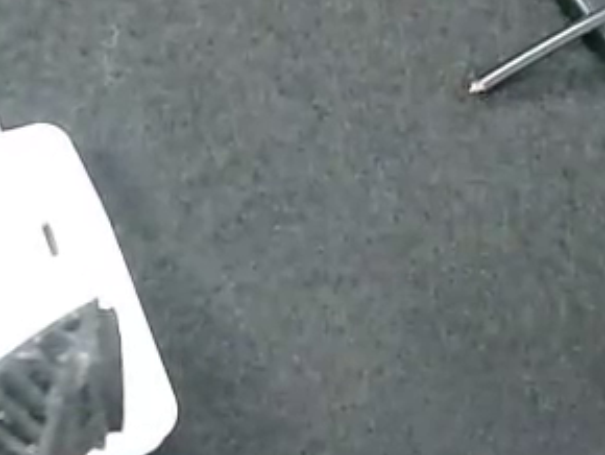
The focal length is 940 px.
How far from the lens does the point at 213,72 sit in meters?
0.165

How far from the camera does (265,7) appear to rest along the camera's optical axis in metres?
0.172

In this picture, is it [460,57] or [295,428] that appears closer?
[295,428]

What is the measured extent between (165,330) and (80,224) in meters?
0.028

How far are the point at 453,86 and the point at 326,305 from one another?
0.051 meters

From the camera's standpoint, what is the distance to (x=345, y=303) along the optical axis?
0.529 ft

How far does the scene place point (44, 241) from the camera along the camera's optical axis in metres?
0.127

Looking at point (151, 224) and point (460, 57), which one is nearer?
point (151, 224)

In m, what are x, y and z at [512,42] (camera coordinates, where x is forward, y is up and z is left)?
(0.188, 0.036, -0.040)

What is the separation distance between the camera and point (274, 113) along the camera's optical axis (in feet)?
0.546

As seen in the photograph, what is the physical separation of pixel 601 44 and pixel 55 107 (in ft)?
0.356

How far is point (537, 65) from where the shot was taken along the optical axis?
0.619ft

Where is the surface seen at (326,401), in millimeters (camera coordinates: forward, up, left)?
(155, -28, -4)

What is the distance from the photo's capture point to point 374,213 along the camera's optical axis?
16.7 centimetres

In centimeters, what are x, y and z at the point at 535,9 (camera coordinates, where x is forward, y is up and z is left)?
(19.1, 4.3, -4.5)

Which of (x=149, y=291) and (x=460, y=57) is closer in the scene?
(x=149, y=291)

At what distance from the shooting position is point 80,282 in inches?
4.97

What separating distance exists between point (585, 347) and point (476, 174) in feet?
0.118

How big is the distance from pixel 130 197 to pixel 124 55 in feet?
0.084

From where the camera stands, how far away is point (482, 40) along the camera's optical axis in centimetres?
18.5

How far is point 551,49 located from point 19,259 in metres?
0.112
